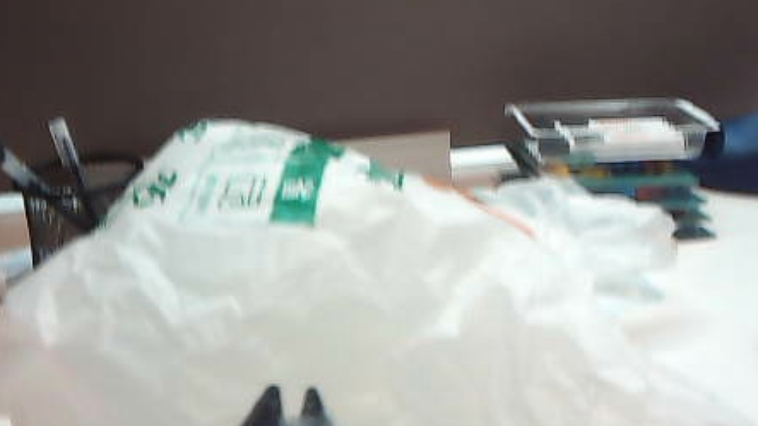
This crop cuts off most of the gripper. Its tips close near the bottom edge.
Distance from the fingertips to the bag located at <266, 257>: 25.7 cm.
